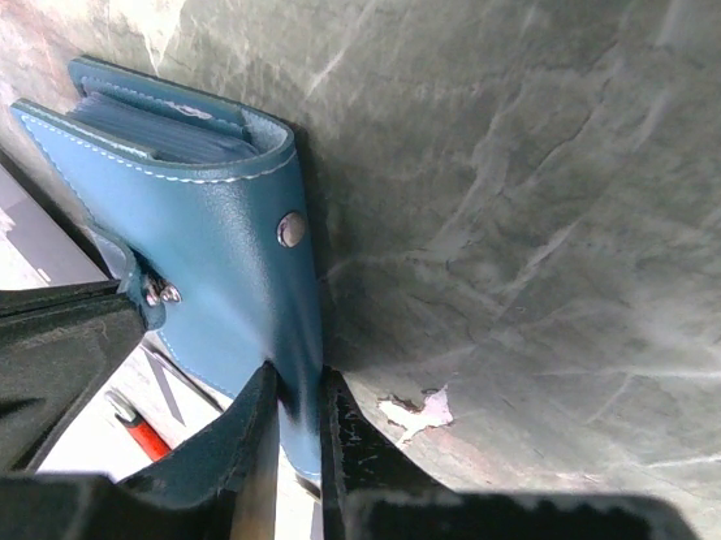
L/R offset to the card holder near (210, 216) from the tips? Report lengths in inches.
left: 0.6
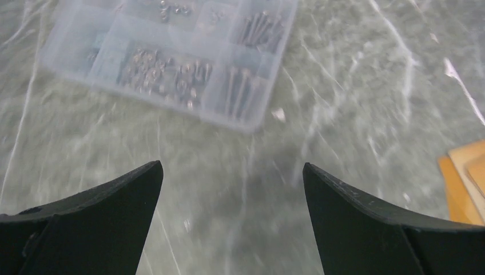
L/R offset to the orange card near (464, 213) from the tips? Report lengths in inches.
right: 7.9
